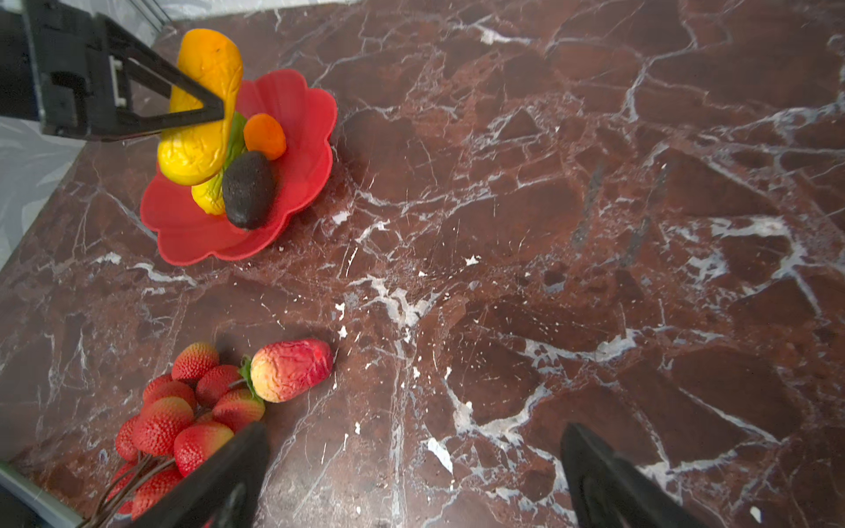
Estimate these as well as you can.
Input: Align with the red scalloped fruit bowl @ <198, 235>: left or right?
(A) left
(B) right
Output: A
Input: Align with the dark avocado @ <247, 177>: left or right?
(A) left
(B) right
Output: A
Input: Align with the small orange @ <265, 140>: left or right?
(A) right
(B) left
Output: B
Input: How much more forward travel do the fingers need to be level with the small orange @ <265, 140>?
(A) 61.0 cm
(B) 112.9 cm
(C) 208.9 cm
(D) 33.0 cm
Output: D
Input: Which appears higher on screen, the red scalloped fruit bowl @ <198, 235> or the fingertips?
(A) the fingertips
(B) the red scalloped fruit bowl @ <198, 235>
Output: B
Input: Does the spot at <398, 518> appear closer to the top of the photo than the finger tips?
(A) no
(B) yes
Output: A
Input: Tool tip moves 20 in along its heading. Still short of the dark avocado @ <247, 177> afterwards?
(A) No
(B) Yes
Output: A
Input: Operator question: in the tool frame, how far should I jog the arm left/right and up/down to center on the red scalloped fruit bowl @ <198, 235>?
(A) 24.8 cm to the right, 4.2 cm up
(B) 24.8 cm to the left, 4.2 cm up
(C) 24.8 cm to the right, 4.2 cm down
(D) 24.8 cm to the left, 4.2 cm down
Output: D
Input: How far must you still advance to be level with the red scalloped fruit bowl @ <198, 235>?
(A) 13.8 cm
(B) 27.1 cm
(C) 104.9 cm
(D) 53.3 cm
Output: B
